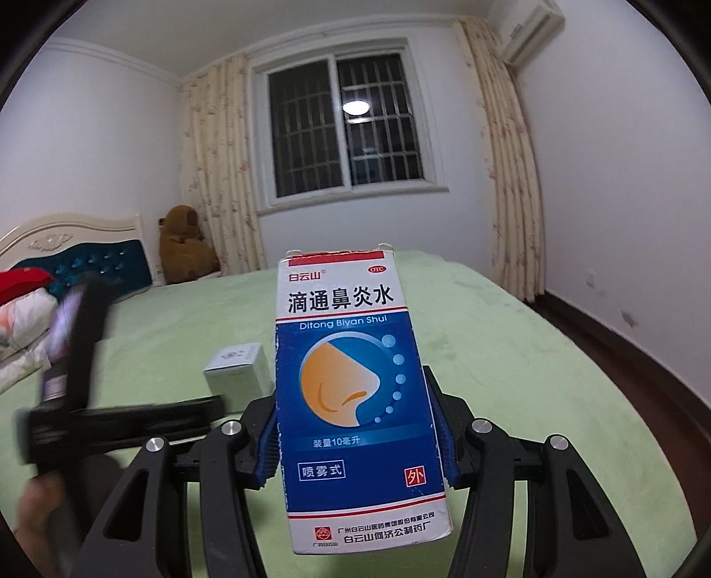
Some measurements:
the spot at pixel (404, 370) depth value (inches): 4
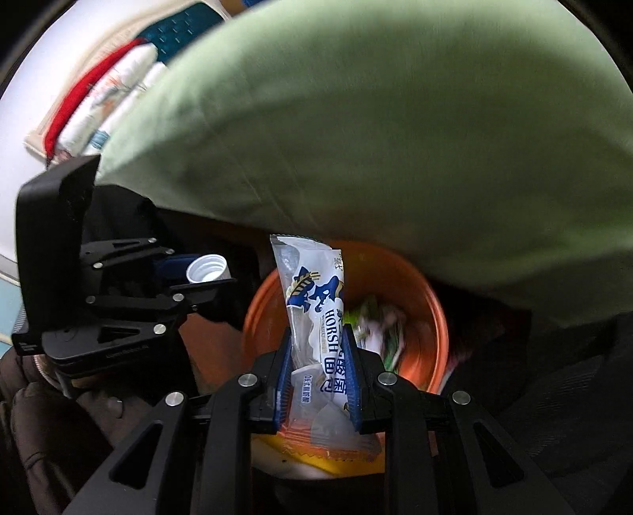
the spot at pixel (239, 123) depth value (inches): 6
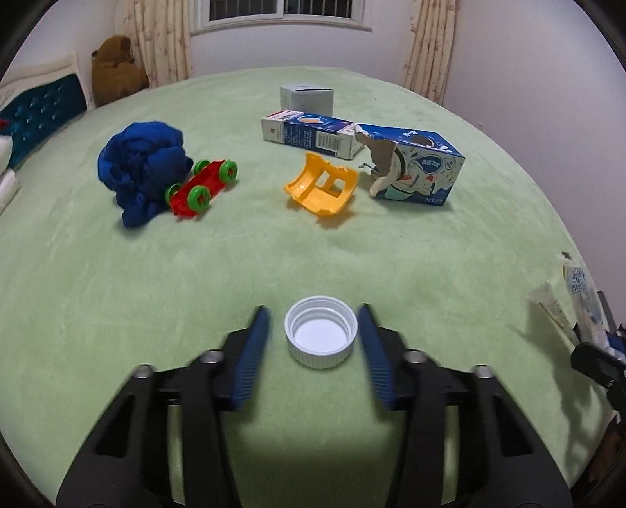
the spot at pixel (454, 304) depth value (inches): 5
